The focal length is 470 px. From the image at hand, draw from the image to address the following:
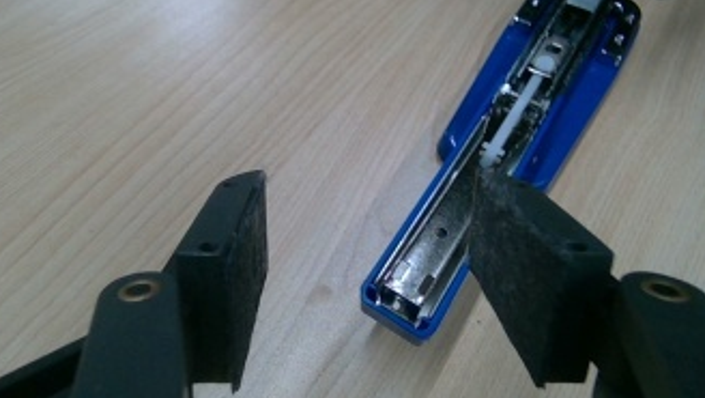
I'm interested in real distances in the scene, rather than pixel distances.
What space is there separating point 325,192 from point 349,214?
1.5cm

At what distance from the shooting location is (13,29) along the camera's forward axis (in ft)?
0.83

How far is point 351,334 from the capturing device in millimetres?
171

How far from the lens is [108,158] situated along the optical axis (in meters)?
0.21

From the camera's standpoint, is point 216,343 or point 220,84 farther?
point 220,84

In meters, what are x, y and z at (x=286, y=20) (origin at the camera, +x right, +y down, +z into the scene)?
(-0.037, -0.101, 0.256)

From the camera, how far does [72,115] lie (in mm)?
221

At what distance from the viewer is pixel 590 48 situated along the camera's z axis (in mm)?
214

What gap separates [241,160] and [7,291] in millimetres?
108

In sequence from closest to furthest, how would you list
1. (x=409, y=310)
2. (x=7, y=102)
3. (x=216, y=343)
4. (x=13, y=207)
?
(x=216, y=343) < (x=409, y=310) < (x=13, y=207) < (x=7, y=102)

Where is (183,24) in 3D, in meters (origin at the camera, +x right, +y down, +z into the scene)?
(-0.096, -0.099, 0.254)

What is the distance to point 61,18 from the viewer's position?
25.8 centimetres

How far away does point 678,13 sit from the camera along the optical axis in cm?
25.7

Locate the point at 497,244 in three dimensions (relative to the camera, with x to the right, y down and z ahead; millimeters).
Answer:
(28, 9, 93)

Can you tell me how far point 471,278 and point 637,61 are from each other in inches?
5.90

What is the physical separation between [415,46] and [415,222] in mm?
127

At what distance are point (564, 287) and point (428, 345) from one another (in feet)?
0.34

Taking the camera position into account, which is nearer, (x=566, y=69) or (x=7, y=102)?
(x=566, y=69)

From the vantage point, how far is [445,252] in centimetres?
14.8

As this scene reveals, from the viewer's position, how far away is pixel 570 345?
0.252ft

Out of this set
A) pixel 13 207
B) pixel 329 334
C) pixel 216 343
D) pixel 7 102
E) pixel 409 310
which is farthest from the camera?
pixel 7 102

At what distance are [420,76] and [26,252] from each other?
19.5 cm

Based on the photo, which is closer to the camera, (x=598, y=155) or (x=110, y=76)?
(x=598, y=155)
